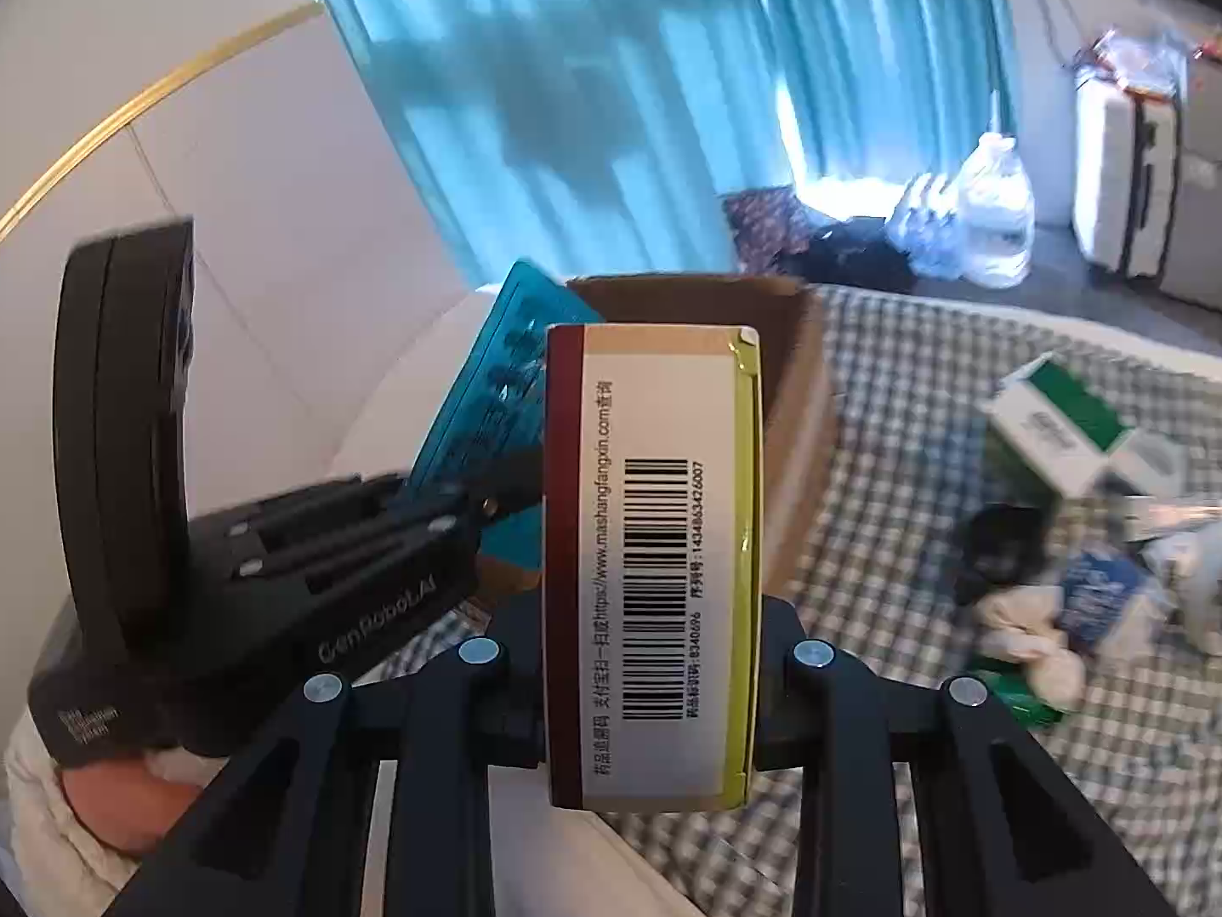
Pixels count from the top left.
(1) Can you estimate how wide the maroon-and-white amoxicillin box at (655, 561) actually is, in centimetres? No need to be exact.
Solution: 3 cm
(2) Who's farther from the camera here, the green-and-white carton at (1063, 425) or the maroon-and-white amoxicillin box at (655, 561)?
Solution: the green-and-white carton
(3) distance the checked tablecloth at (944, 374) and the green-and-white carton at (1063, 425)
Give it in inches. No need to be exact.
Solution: 6 in
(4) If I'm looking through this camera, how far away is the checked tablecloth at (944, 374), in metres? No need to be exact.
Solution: 0.40 m
